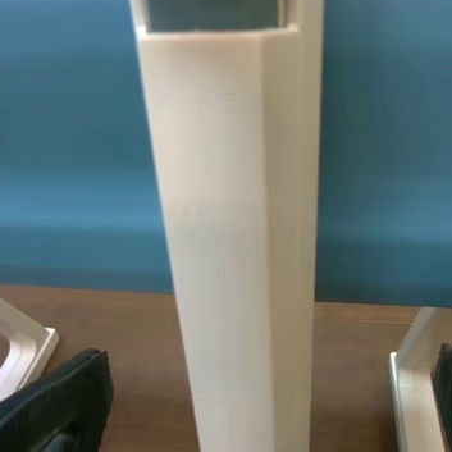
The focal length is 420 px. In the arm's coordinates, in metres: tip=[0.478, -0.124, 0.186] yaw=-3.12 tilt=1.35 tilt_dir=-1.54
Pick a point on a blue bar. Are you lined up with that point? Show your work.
Blue bar: pixel (19, 132)
Where the gripper would land, going straight down: below the image
Offset right in the image ≈ -0.058 m
Offset up in the image ≈ 0.031 m
Image right, in the arm's axes = (cos(yaw), sin(yaw)) = (cos(-3.12), sin(-3.12)) = (-1.000, -0.022)
Image up, in the arm's axes = (-sin(yaw), cos(yaw)) = (0.022, -1.000)
Move = offset right * image right + offset up * image up = -0.058 * (-1.000, -0.022) + 0.031 * (0.022, -1.000) = (0.059, -0.030) m
Target = tip + move = (0.478, -0.124) + (0.059, -0.030) = (0.537, -0.154) m
Length of the move = sqrt(0.059^2 + (-0.030)^2) = 0.066 m
Lined up (within 0.02 m)? 0.066 >= 0.02, so no
